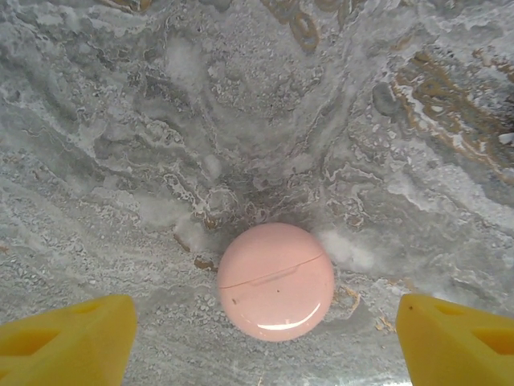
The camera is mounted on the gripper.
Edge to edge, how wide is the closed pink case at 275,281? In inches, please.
Around 1.9 in, I'd say.
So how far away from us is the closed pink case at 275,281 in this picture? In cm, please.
Maybe 12.5 cm.
